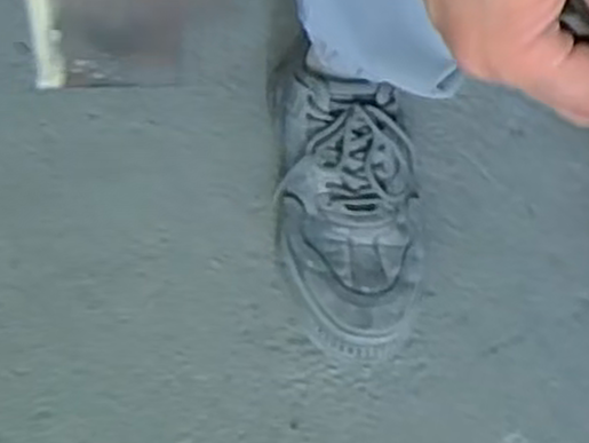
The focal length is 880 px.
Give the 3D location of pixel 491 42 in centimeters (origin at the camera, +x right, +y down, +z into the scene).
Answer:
(6.0, -5.5, 27.7)

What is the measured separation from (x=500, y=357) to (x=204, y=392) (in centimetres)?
21.4

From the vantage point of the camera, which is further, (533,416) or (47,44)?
(533,416)

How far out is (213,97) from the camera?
74.6cm

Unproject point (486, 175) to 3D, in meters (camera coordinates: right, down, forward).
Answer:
(0.153, -0.039, 0.735)

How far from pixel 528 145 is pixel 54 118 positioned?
394 mm

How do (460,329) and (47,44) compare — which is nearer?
(47,44)

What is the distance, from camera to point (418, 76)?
544 mm

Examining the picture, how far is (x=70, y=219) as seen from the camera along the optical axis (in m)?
0.663

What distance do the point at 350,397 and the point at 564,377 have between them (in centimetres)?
15.5

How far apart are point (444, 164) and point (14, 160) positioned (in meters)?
0.346

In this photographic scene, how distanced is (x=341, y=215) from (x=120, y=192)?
17.9 cm

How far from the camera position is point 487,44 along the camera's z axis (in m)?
0.278

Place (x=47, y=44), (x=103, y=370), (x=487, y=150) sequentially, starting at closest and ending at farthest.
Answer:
(x=47, y=44) < (x=103, y=370) < (x=487, y=150)

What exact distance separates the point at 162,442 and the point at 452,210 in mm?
287

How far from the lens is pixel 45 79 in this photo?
57.2cm

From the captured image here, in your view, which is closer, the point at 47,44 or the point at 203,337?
the point at 47,44

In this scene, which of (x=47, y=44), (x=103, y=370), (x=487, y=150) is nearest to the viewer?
(x=47, y=44)

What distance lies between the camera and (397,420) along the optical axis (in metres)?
0.626

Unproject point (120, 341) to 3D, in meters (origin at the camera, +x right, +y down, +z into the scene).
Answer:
(-0.123, 0.084, 0.621)

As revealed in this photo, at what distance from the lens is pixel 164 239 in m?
0.666

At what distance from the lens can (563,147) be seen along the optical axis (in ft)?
2.490

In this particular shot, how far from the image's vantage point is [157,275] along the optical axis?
65.1 centimetres
